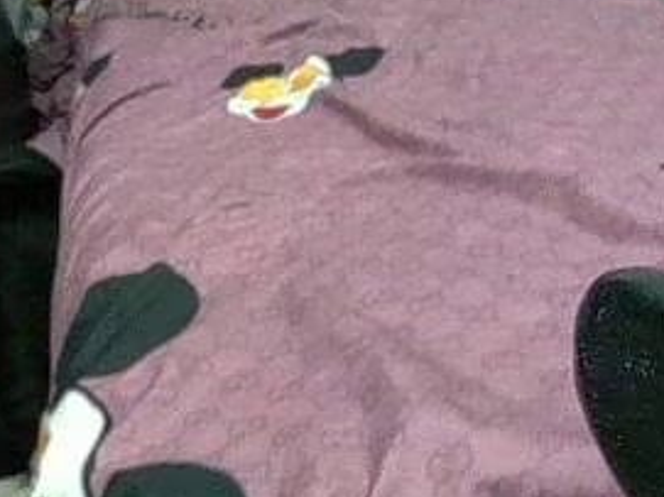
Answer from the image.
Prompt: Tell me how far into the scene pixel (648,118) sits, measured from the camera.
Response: Pixel (648,118) lies at roughly 53.7 cm from the camera.

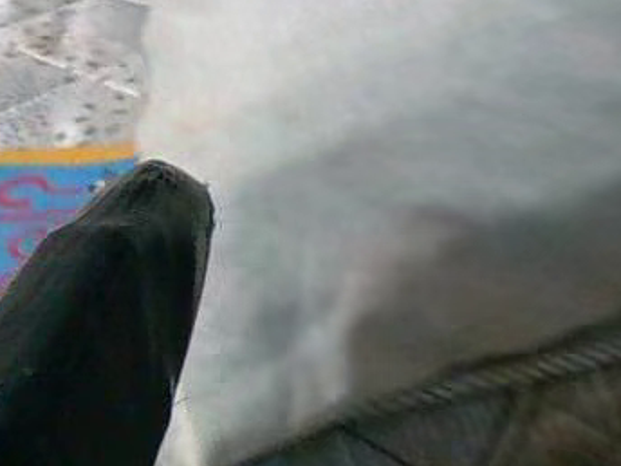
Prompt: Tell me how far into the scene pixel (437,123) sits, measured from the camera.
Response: Pixel (437,123) lies at roughly 20.1 cm from the camera.

